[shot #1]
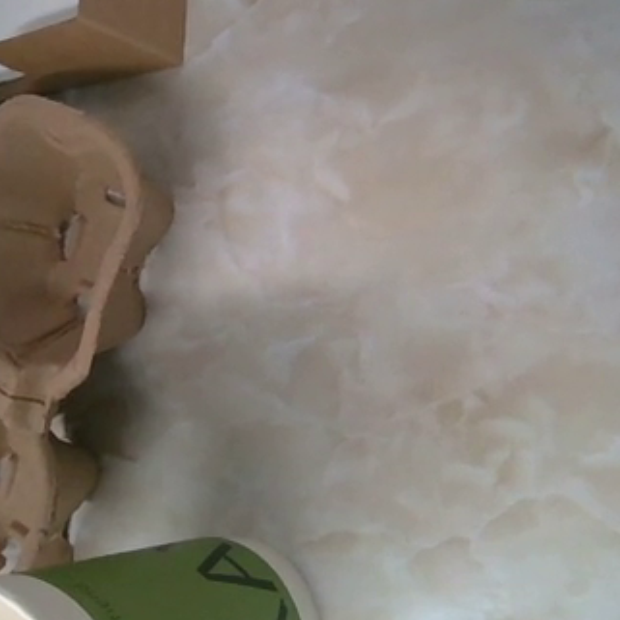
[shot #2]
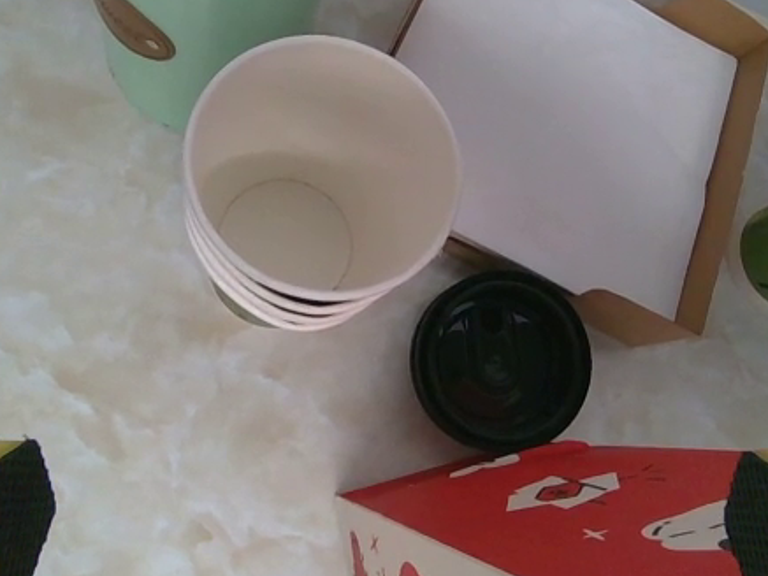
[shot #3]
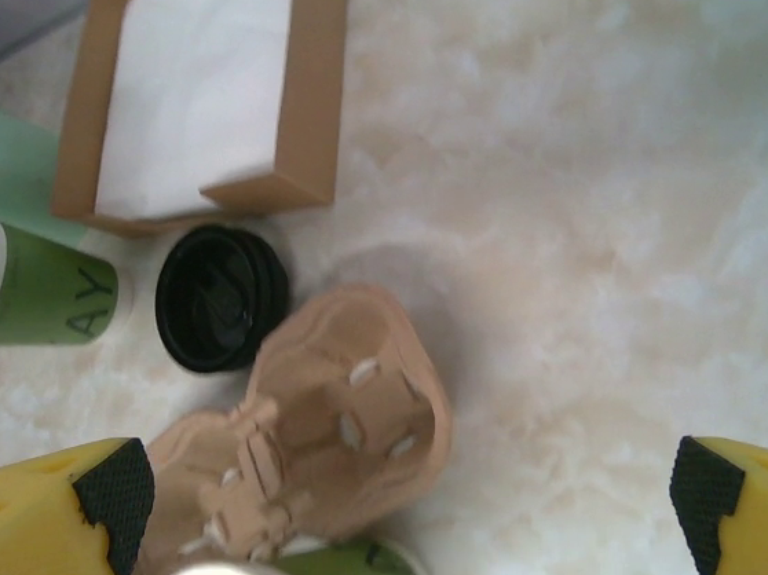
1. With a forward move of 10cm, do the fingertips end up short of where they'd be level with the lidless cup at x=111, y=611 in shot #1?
no
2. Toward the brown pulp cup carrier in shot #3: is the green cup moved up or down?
down
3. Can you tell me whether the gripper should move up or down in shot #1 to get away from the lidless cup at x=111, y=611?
up
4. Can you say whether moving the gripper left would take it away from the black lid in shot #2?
yes
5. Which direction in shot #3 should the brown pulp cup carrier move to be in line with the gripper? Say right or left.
right
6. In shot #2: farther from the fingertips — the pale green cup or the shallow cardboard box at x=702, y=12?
the shallow cardboard box
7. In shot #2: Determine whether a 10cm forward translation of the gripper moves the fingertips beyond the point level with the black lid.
no
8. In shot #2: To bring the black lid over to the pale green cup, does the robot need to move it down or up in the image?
up
